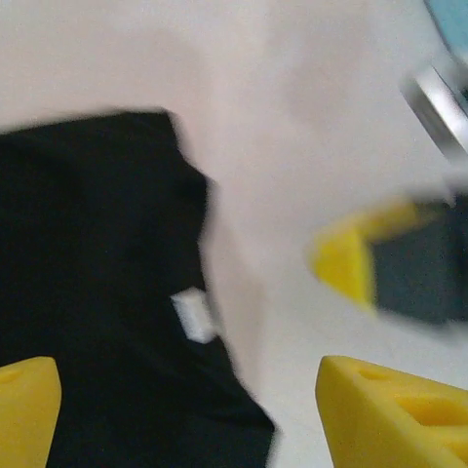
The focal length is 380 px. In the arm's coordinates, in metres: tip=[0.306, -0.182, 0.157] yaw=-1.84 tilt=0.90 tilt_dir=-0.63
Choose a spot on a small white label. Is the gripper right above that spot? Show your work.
Small white label: pixel (194, 315)
Where the gripper would land: (88, 381)
Gap right in the picture ≈ 0.054 m
Gap up in the picture ≈ 0.036 m
Picture right, in the arm's axes = (cos(yaw), sin(yaw)) = (cos(-1.84), sin(-1.84)) = (-0.266, -0.964)
Picture up, in the arm's axes = (-sin(yaw), cos(yaw)) = (0.964, -0.266)
Move = gap right × picture right + gap up × picture up = 0.054 × (-0.266, -0.964) + 0.036 × (0.964, -0.266) = (0.020, -0.062) m
New position = tip + move = (0.306, -0.182) + (0.020, -0.062) = (0.326, -0.244) m
Distance to move = √(0.020² + (-0.062)²) = 0.065 m
Lined up (within 0.02 m)? 0.065 ≥ 0.02, so no
